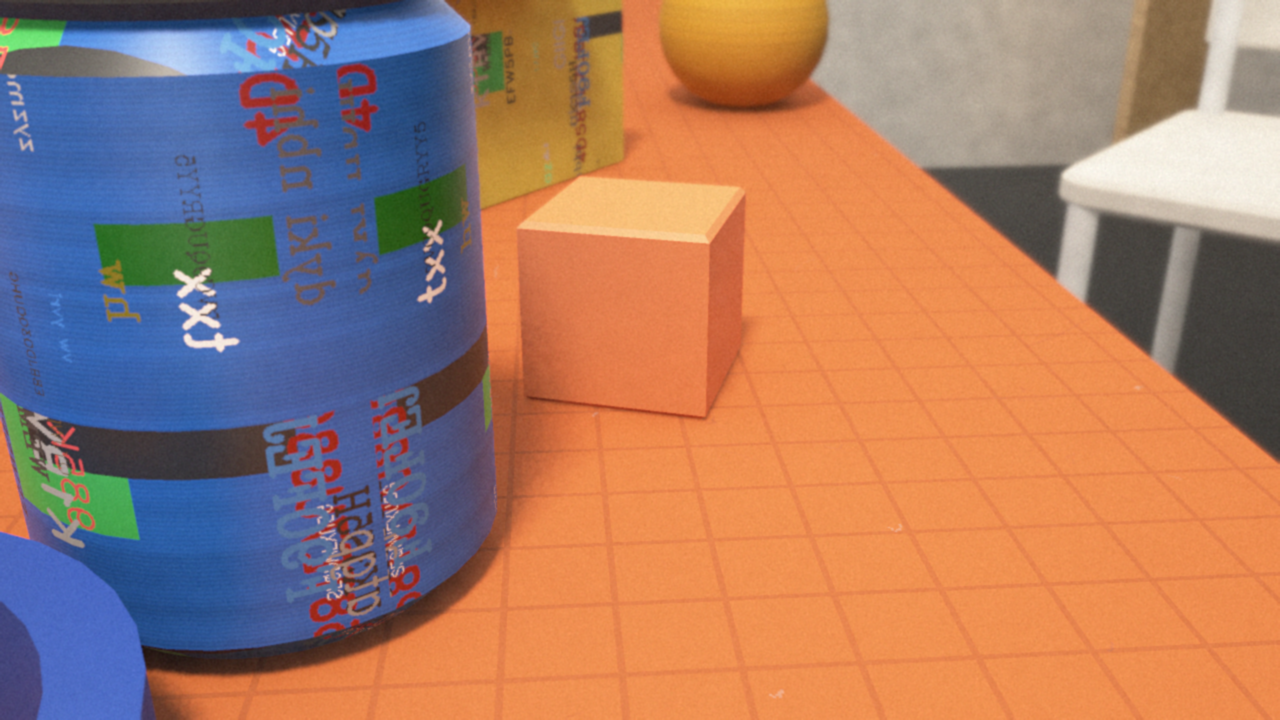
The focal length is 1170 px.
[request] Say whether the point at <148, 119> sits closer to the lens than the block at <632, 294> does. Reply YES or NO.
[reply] YES
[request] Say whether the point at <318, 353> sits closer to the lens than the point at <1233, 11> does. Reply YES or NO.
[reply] YES
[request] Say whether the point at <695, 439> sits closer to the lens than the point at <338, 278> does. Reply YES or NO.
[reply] NO
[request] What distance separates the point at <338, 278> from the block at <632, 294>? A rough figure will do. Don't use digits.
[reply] nine centimetres
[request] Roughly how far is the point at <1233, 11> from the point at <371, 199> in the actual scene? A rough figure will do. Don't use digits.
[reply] one hundred forty centimetres
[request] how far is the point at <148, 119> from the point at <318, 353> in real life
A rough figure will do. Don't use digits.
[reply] three centimetres
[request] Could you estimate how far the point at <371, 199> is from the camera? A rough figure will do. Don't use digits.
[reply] fourteen centimetres
